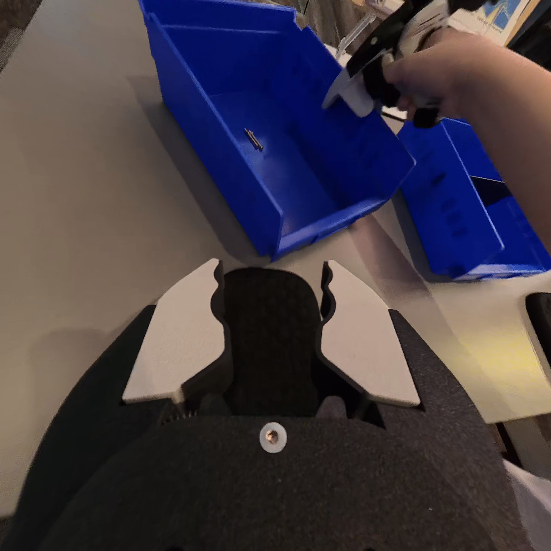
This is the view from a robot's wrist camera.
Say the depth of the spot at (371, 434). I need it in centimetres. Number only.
5.0

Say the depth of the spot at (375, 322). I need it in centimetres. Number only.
8.5

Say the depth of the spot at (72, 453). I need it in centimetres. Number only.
4.9

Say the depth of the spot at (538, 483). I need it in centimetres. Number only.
27.5

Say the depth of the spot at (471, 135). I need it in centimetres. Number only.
45.7

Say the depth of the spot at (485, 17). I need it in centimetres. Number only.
37.3

